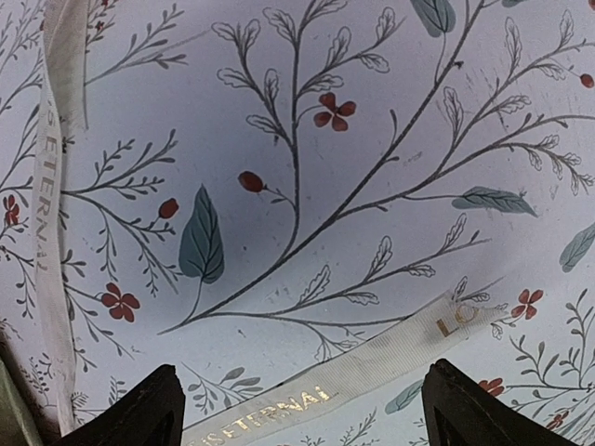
[request] How far is the green leaf at 201,245 laterally from where the fingertips are in centimetres?
[reply] 3.4 cm left
[request] How far does the hand need to go straight ahead to be even with the green leaf at 201,245 in centimetres?
[reply] 2.7 cm
[request] I want to point straight at the green leaf at 201,245. In my camera view, up or down?
[reply] Up
